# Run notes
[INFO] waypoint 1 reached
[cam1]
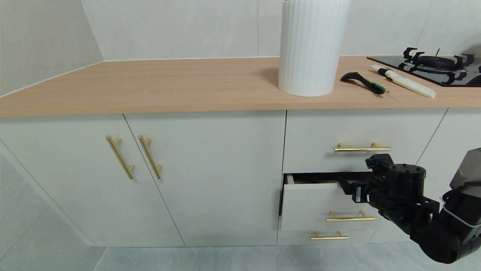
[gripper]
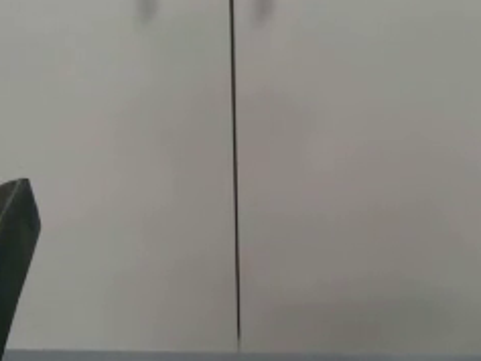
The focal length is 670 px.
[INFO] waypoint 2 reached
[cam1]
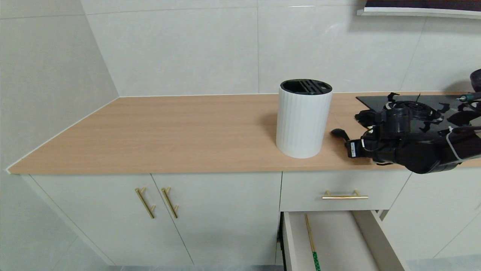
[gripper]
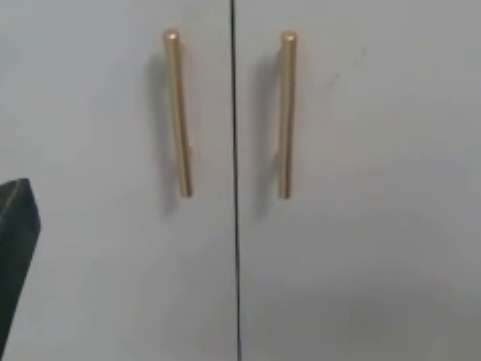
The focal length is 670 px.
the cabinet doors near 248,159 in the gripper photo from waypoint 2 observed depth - 53.3 cm.
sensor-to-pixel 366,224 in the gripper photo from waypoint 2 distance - 58.2 cm.
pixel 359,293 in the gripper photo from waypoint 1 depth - 65.0 cm.
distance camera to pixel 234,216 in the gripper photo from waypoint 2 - 57.8 cm.
